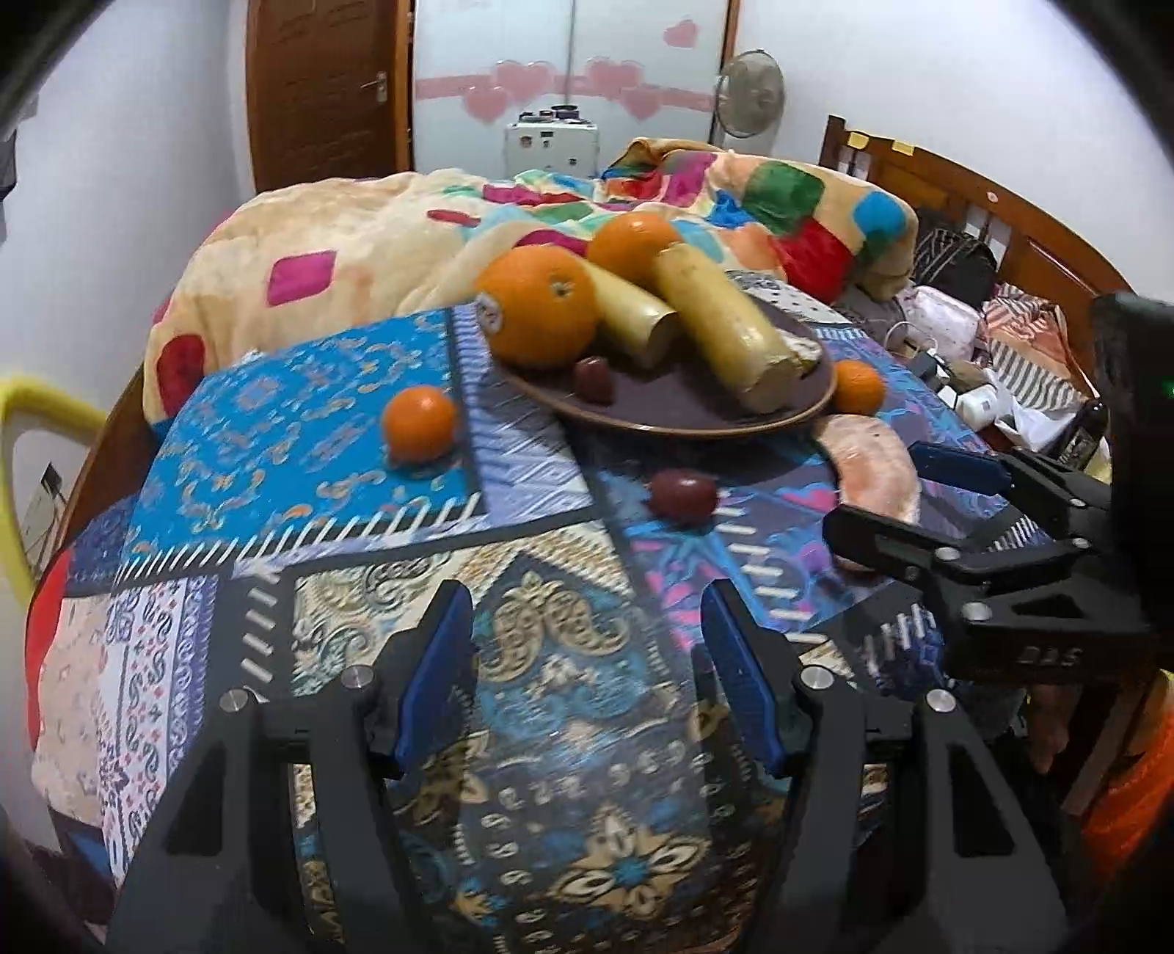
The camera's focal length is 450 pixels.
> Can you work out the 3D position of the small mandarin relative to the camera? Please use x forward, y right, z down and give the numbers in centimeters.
(17.3, -6.8, -2.0)
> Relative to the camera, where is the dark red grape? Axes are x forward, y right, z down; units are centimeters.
(16.0, 3.4, 0.8)
